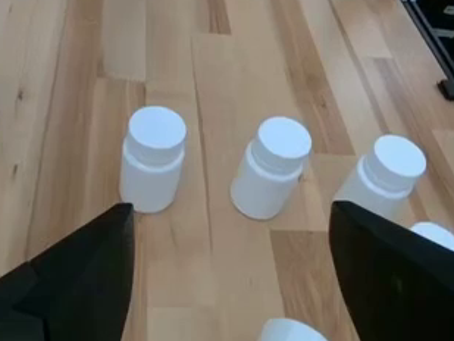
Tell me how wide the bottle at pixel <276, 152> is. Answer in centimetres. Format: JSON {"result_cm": 3.7}
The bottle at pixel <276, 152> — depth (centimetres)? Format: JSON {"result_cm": 29.6}
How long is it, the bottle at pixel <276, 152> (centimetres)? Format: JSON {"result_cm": 7.5}
